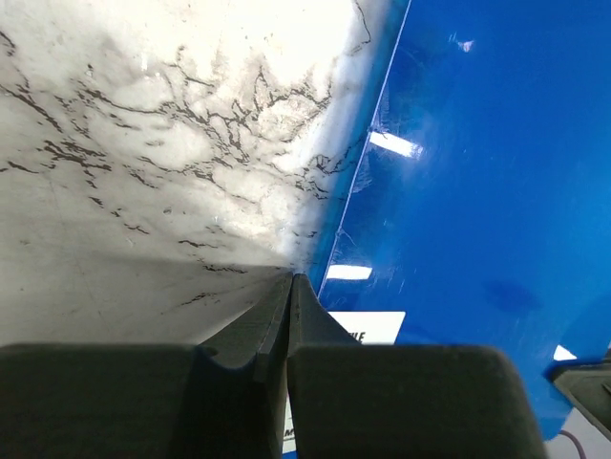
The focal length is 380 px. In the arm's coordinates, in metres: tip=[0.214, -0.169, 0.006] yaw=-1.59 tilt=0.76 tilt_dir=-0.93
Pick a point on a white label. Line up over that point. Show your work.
White label: at (369, 327)
Where the gripper would land: (286, 277)
Gap right in the image ≈ 0.045 m
Gap up in the image ≈ -0.042 m
Image right, in the arm's axes = (cos(yaw), sin(yaw)) = (cos(-1.59), sin(-1.59)) = (-0.019, -1.000)
Image up, in the arm's axes = (-sin(yaw), cos(yaw)) = (1.000, -0.019)
Move = gap right · image right + gap up · image up = 0.045 · (-0.019, -1.000) + (-0.042) · (1.000, -0.019) = (-0.043, -0.044) m
New position = tip + move = (0.214, -0.169) + (-0.043, -0.044) = (0.171, -0.213) m
Length of the move = √((-0.043)² + (-0.044)²) = 0.062 m
Lined up already (within 0.02 m)? 0.062 ≥ 0.02, so no
